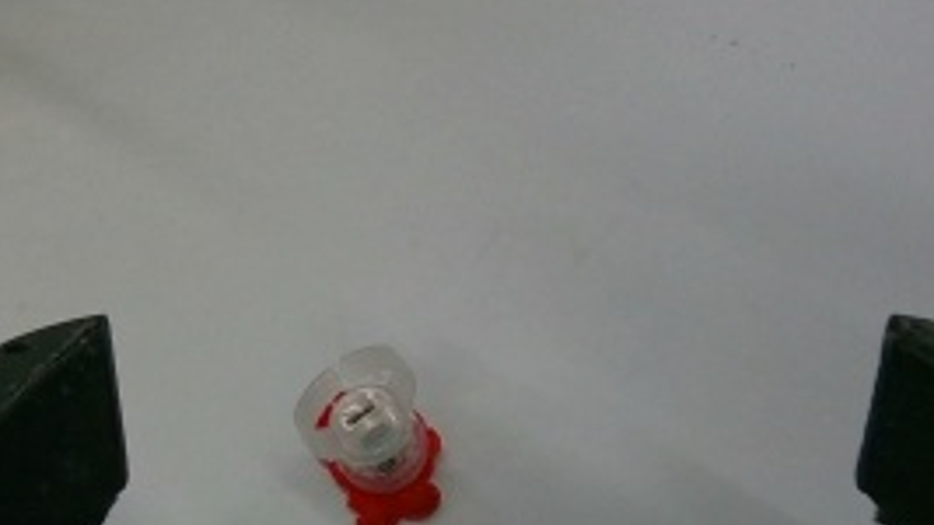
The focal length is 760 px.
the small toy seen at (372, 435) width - 19 mm
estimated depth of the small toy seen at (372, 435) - 127 mm
